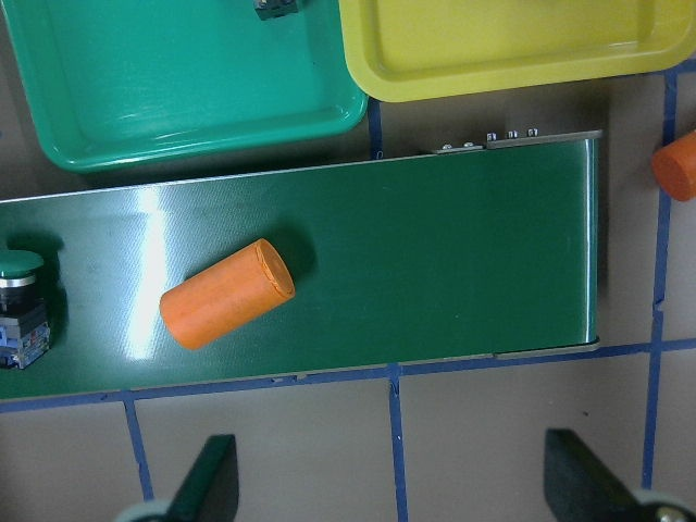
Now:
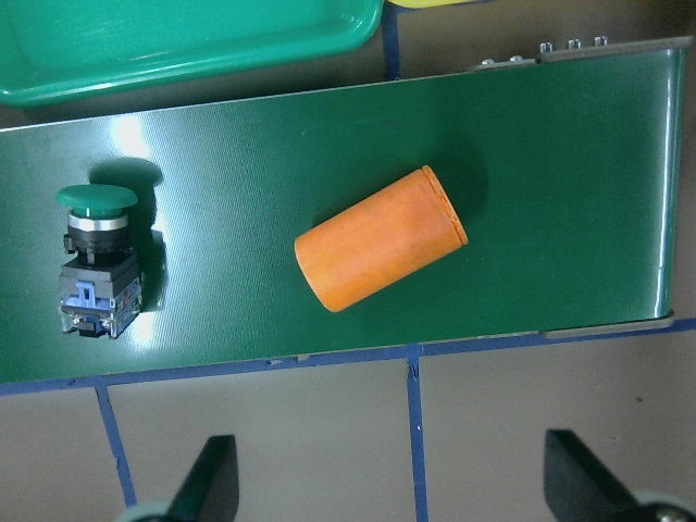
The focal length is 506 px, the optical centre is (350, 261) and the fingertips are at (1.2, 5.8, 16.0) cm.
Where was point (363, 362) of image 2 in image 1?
[352, 381]
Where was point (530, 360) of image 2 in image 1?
[491, 379]
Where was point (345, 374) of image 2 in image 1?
[337, 391]
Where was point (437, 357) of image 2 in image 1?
[414, 376]
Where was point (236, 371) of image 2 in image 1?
[245, 388]
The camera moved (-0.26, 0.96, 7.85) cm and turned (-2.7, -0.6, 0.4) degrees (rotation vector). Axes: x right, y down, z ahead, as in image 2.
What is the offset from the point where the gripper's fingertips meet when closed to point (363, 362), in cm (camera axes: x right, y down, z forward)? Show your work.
Same point in image 1: (352, 381)
Lens distortion: small
With the camera's turn undone = (352, 381) rotated by (2.7, 0.6, -0.4) degrees = (358, 356)
Parallax in y = 356 - 362 = -6 px, too small to triangulate
Estimated depth ~ 38.8 cm
Right of the camera = (x - centre x) * depth / focal length = (363 - 350) * 38.8 / 506 = 1.0 cm
Down from the camera = (y - centre y) * depth / focal length = (362 - 261) * 38.8 / 506 = 7.7 cm
From the fingertips = (right, down, depth) - fingertips = (1.0, 7.7, 38.8) - (1.2, 5.8, 16.0) = (-0.2, 1.9, 22.8) cm
Between the fingers? no
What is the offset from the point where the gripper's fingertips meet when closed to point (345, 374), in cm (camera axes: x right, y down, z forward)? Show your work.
Same point in image 1: (337, 391)
Lens distortion: small
With the camera's turn undone = (337, 391) rotated by (2.7, 0.6, -0.4) degrees = (343, 366)
Parallax in y = 366 - 374 = -8 px, too small to triangulate
Estimated depth ~ 39.1 cm
Right of the camera = (x - centre x) * depth / focal length = (345 - 350) * 39.1 / 506 = -0.4 cm
Down from the camera = (y - centre y) * depth / focal length = (374 - 261) * 39.1 / 506 = 8.7 cm
From the fingertips = (right, down, depth) - fingertips = (-0.4, 8.7, 39.1) - (1.2, 5.8, 16.0) = (-1.6, 2.9, 23.1) cm
Between the fingers? no
